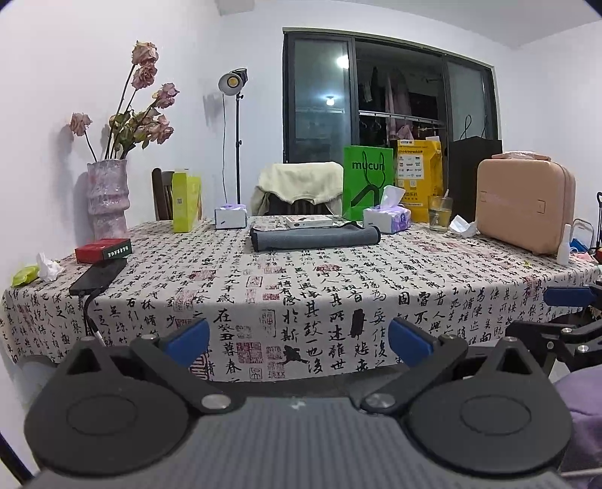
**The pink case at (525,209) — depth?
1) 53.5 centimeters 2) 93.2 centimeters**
1) 53.5 centimeters

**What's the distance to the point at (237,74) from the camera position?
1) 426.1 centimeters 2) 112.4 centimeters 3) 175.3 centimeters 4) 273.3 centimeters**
3) 175.3 centimeters

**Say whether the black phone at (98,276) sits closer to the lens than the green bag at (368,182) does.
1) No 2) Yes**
2) Yes

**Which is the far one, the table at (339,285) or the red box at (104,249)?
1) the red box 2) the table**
1) the red box

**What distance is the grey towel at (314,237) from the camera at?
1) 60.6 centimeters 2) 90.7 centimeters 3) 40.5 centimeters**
1) 60.6 centimeters

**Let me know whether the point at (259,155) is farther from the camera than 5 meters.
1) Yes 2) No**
2) No

